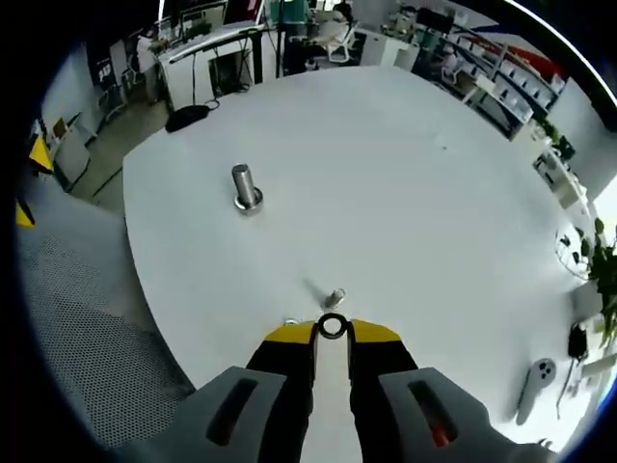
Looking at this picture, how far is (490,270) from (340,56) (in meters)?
3.448

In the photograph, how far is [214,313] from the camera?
7.20 inches

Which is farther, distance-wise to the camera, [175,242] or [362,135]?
[362,135]

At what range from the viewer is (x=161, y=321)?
0.165m

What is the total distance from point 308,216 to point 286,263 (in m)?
0.066

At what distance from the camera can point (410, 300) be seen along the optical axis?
214 millimetres

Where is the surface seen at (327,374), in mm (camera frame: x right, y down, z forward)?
(4, 143, 168)

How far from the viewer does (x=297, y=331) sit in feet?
0.299

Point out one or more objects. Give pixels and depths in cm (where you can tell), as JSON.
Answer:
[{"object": "thin stud", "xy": [334, 297]}, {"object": "washer", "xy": [332, 327]}, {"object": "white table", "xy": [405, 193], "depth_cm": 29.0}]

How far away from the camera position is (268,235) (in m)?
0.234

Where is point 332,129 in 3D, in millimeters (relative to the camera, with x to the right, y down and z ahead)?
(16, -190, 348)

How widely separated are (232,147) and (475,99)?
556.7 cm

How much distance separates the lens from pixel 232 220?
238mm

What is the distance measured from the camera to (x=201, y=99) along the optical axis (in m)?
1.434

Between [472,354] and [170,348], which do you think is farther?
[472,354]

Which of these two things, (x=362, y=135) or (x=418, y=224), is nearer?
(x=418, y=224)

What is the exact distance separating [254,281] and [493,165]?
62.6 cm

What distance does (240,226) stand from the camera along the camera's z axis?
9.25 inches
